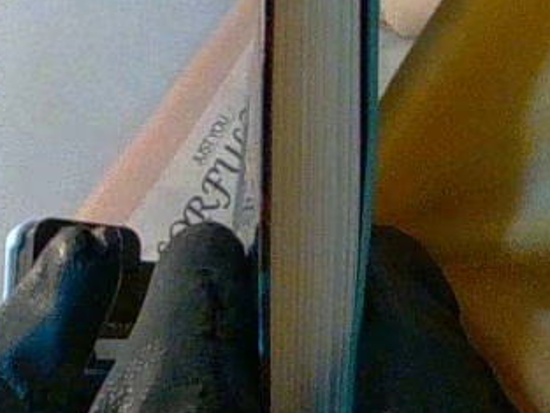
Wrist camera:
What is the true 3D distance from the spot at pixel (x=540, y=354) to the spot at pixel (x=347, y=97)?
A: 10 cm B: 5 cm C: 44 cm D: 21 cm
B
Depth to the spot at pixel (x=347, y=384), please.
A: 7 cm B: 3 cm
A
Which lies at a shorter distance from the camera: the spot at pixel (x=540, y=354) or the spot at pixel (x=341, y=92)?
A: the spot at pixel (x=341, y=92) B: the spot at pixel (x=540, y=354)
A
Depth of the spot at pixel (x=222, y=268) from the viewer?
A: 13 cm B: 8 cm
B
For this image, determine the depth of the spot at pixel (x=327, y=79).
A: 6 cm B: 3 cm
A
